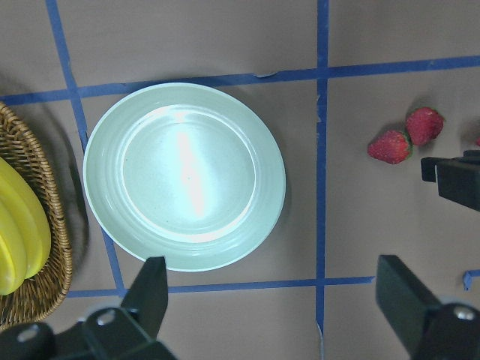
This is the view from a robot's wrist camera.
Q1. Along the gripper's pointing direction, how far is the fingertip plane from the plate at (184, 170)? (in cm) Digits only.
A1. 20.0

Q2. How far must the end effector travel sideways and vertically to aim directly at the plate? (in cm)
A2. left 7.8 / up 0.6

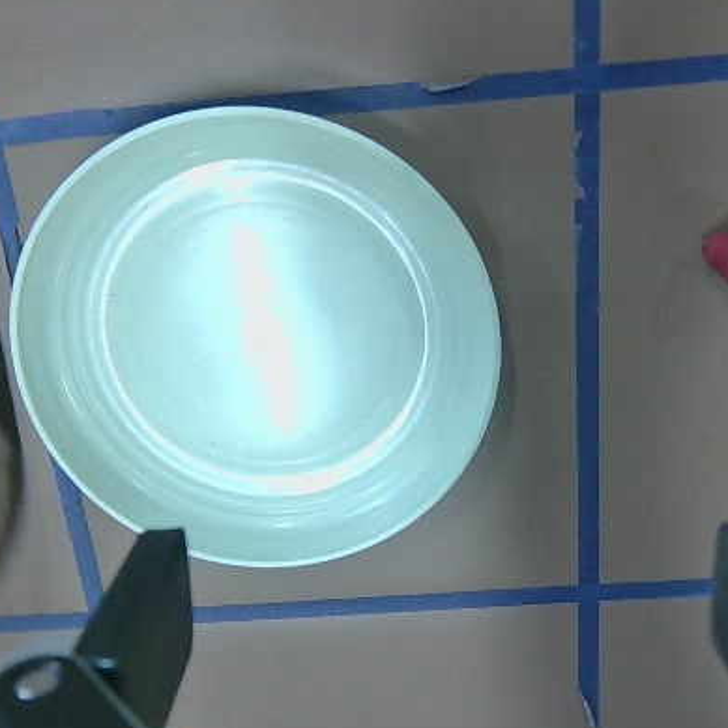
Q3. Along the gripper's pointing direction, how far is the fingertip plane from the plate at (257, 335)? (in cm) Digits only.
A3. 21.0

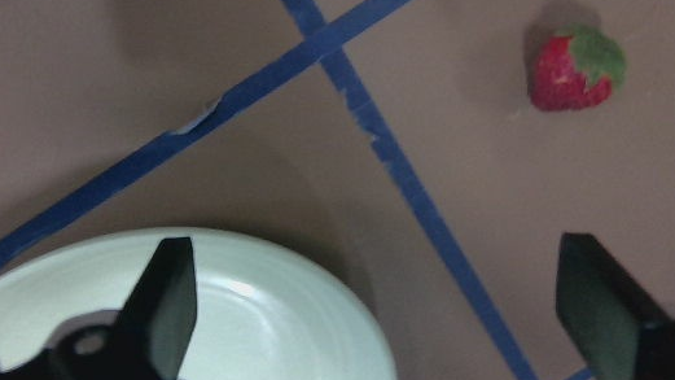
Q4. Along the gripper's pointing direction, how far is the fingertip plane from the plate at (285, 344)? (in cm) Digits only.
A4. 8.1

